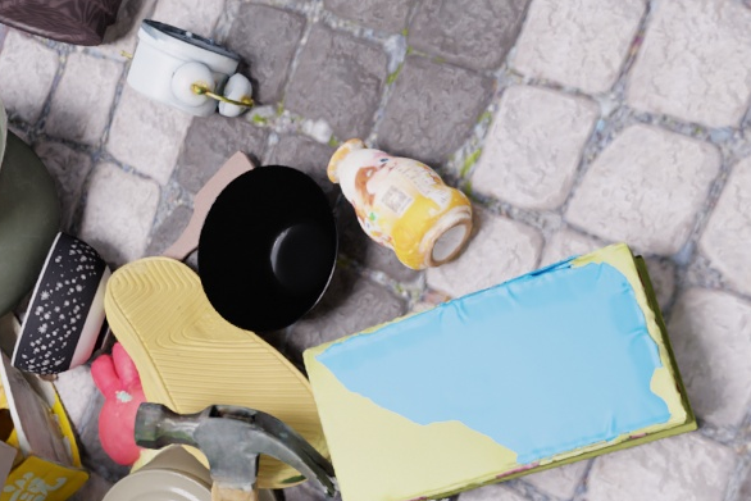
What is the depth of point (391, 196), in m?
0.794
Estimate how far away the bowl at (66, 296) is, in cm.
98.8
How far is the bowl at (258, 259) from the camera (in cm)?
88.6
